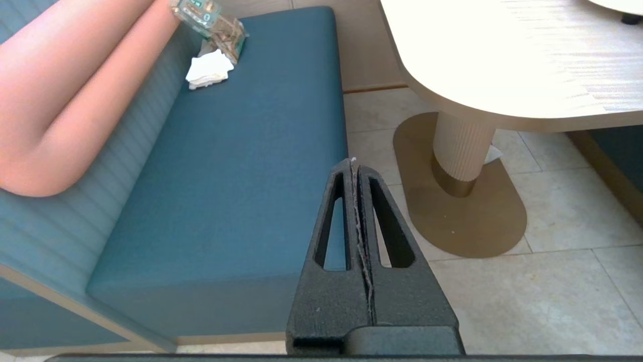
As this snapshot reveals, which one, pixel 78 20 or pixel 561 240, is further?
pixel 561 240

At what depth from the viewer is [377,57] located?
1543mm

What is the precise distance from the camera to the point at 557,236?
3.439 ft

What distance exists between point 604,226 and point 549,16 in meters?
0.90

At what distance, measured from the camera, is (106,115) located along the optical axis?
0.68 meters

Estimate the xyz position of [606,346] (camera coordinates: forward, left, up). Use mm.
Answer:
(834, -743, -419)

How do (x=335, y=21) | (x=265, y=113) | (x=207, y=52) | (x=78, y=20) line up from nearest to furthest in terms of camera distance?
(x=78, y=20) → (x=265, y=113) → (x=207, y=52) → (x=335, y=21)

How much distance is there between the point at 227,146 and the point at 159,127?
25.9cm

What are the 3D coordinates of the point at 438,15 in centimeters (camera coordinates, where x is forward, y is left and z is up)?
(52.4, -19.1, 27.6)

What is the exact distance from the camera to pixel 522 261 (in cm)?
101.1

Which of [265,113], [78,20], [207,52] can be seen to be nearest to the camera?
[78,20]

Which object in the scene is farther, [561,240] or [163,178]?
[561,240]

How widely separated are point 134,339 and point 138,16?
2.753 feet

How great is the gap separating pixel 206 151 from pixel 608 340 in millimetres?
1158

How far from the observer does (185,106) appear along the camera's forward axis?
98.0 centimetres

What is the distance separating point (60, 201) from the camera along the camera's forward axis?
1.947 ft

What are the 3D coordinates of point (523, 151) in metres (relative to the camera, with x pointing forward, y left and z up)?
(1.295, -0.813, 0.136)

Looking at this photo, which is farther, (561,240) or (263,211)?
(561,240)

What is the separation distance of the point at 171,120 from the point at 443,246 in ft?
3.08

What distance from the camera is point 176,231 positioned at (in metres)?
0.67

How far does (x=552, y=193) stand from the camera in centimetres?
115.6

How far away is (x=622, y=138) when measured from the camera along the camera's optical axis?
1070mm

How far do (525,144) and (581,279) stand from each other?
1.927ft
